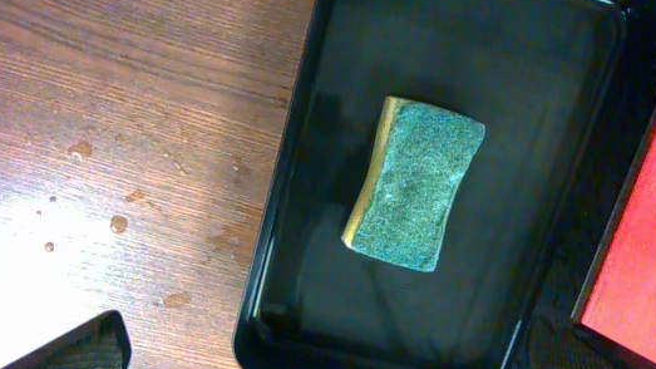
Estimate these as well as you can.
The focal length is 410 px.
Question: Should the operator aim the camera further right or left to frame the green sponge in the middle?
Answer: right

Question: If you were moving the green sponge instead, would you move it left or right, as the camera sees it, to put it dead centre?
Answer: left

